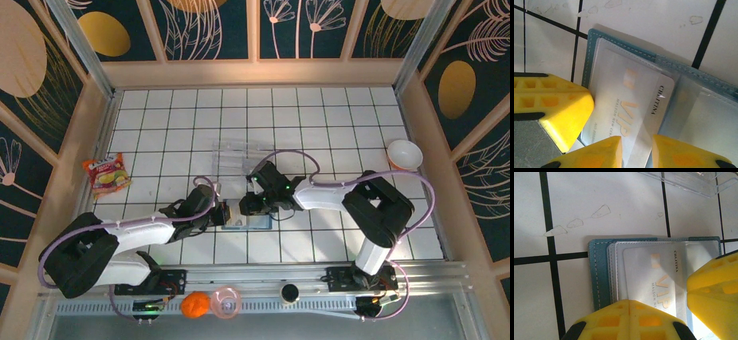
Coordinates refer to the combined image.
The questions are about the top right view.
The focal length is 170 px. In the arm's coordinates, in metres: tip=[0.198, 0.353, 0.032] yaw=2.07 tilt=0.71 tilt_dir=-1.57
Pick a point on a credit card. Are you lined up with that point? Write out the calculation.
Credit card: pixel (624, 106)
Where the gripper would land if lowered vertically: (646, 137)
Offset right in the image ≈ -0.017 m
Offset up in the image ≈ 0.017 m
Image right, in the arm's axes = (cos(yaw), sin(yaw)) = (cos(2.07), sin(2.07)) = (-0.479, 0.878)
Image up, in the arm's axes = (-sin(yaw), cos(yaw)) = (-0.878, -0.479)
Move = offset right × image right + offset up × image up = -0.017 × (-0.479, 0.878) + 0.017 × (-0.878, -0.479) = (-0.007, -0.023) m
Target = tip + move = (0.198, 0.353) + (-0.007, -0.023) = (0.191, 0.330) m
Distance to move = √((-0.007)² + (-0.023)²) = 0.024 m
Lined up (within 0.02 m)? 0.024 ≥ 0.02, so no
